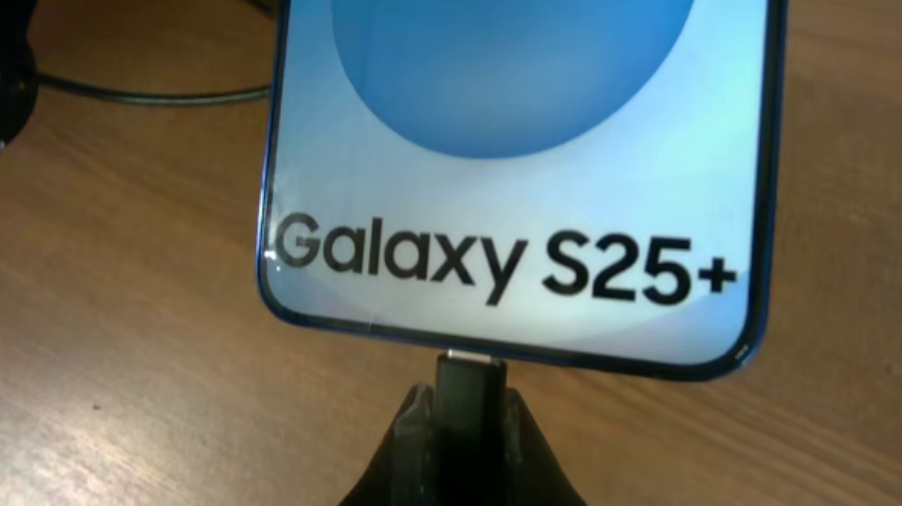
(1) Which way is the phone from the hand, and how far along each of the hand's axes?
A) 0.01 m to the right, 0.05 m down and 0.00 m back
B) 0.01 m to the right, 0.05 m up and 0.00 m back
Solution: B
